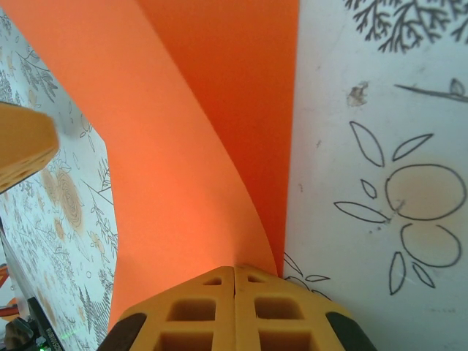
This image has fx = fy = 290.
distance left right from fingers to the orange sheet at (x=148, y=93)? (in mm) Around 29 millimeters left.
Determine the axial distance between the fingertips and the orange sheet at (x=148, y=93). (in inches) Looks like 1.2 inches.
